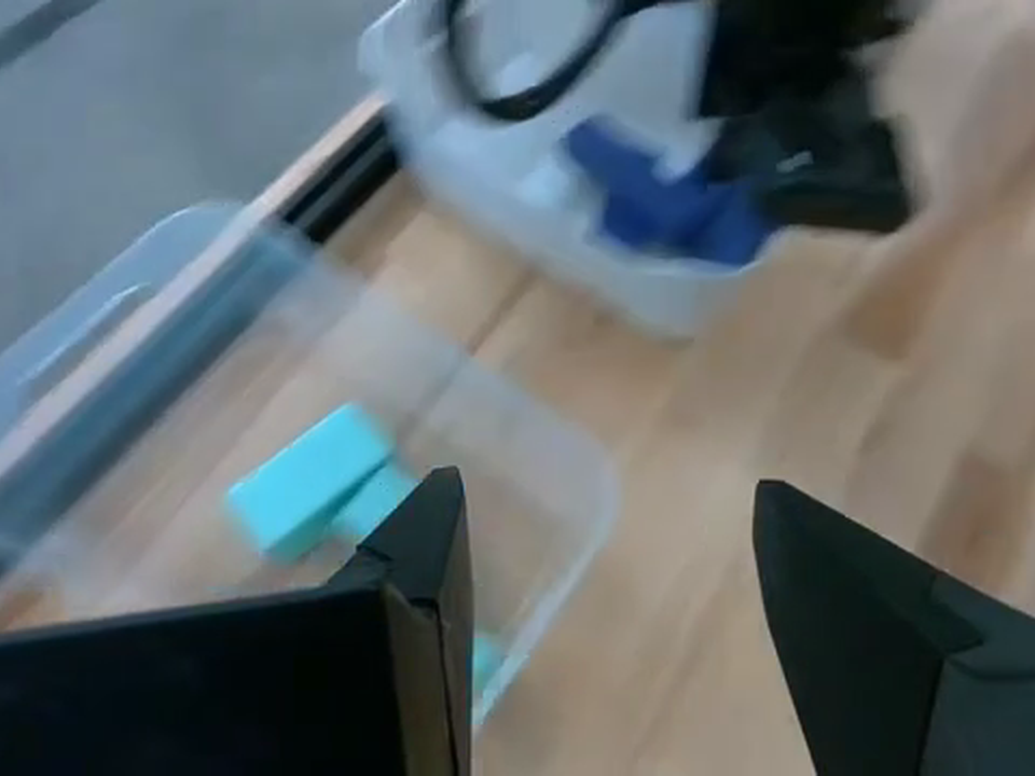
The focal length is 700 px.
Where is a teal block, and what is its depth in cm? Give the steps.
Position in the image: (290, 494)
Opposite edges: (248, 534), (385, 432)
Span in the image = √((385 - 248)² + (534 - 432)²) = 171 px
Real span ≈ 6.2 cm
Depth = focal length · real span / span in the image = 700 · 6.2 / 171 = 25.4 cm
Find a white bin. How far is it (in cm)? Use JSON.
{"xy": [471, 171], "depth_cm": 30.9}
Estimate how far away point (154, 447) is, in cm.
29.8
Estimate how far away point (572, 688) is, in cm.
28.4
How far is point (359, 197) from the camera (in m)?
0.351
